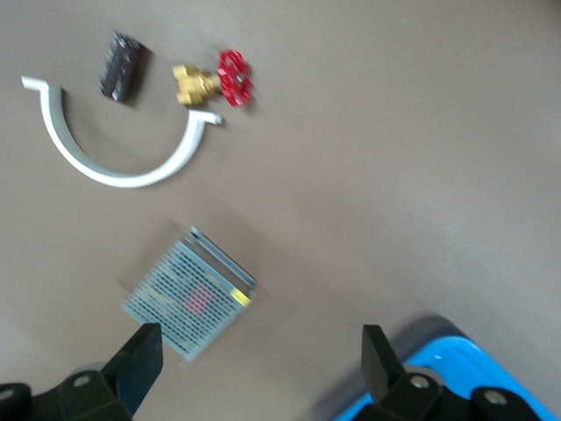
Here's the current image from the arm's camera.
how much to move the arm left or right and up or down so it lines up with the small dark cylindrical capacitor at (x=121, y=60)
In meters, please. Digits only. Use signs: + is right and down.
[-0.147, -0.196]
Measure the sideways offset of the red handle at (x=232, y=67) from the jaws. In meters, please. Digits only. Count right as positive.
-0.036
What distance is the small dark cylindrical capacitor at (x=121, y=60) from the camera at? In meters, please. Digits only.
0.326
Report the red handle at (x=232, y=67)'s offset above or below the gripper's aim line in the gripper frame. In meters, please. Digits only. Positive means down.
-0.183
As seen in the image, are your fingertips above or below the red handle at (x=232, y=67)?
below
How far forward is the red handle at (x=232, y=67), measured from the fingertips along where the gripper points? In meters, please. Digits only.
0.163
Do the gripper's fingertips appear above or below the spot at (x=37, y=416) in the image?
above
